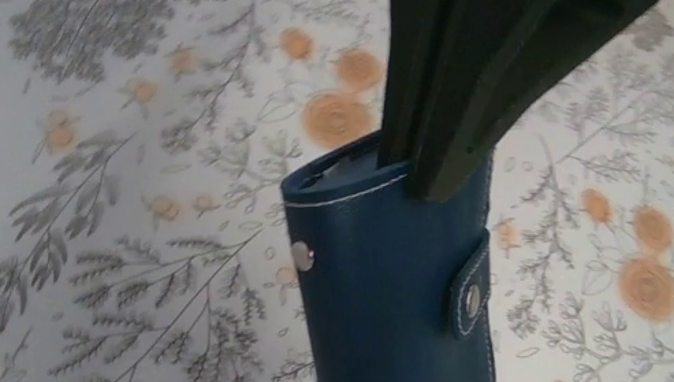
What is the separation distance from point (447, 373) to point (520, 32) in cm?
9.9

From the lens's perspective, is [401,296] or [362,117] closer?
[401,296]

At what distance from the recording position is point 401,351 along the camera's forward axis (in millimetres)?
147

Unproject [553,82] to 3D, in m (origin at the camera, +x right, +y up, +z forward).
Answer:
(0.053, 0.027, 0.145)

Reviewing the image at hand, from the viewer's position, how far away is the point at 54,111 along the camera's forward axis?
30.3cm

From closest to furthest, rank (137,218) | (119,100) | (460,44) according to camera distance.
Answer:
(460,44) → (137,218) → (119,100)

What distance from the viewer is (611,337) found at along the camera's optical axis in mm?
312

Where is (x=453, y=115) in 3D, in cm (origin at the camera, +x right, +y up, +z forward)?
(2.4, 1.6, 12.4)

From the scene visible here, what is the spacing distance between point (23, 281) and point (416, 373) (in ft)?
0.64

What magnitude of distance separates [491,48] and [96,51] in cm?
26.5

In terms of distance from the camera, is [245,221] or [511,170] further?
[511,170]

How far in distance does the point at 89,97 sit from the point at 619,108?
0.33m

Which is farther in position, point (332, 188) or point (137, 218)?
point (137, 218)

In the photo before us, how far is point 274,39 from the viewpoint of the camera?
1.156 ft

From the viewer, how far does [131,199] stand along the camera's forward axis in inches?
11.44

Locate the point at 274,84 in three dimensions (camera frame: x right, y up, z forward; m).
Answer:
(-0.035, 0.059, 0.338)

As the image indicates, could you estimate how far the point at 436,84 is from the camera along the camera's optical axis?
0.13 m

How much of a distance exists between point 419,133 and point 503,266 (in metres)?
0.20

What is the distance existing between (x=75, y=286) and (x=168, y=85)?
117 mm

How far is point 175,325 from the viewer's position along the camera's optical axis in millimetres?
268

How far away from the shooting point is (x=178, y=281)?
0.28m

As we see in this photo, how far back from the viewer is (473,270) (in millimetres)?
166

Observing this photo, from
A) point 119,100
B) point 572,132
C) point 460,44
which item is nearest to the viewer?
point 460,44
